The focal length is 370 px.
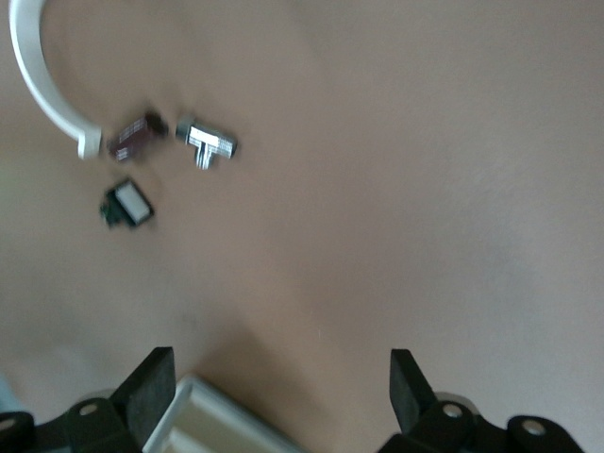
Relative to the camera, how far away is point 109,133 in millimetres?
394

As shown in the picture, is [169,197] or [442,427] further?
[169,197]

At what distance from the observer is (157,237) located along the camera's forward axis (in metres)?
0.449

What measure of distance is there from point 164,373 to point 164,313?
0.401m

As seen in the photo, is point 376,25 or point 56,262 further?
point 56,262

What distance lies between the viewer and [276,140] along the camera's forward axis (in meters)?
0.357

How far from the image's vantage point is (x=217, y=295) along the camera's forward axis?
472 millimetres

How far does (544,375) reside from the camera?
0.419 meters

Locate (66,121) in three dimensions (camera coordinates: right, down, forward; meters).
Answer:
(-0.247, -0.113, 0.375)

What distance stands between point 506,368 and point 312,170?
0.324 m

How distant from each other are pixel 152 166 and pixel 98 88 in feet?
0.303

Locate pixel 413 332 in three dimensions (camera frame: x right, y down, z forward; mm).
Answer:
(129, 121, 431)

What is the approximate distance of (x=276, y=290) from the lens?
0.446 meters

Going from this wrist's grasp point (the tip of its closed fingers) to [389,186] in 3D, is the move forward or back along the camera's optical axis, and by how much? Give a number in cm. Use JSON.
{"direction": "forward", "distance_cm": 19.0}

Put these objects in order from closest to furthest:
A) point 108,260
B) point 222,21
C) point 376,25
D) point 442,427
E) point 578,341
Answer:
point 442,427, point 376,25, point 222,21, point 578,341, point 108,260

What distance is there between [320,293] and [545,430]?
1.126ft

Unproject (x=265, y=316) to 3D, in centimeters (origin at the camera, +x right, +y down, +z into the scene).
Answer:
(-5.1, 11.1, 47.1)

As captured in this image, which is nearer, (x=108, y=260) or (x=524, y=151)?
(x=524, y=151)

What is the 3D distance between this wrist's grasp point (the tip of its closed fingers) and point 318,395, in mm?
399

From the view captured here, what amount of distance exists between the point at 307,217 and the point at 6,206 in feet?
1.337

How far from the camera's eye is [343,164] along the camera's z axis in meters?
0.354

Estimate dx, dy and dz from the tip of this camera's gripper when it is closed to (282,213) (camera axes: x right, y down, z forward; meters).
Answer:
(-0.014, -0.080, 0.230)

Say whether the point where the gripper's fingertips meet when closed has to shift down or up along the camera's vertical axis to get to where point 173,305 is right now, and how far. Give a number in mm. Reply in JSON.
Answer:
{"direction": "down", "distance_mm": 40}

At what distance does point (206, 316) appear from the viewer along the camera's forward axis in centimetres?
49.5

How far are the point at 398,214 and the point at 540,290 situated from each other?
0.542ft

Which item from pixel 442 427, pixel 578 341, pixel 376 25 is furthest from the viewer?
pixel 578 341

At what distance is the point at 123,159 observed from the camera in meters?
0.380
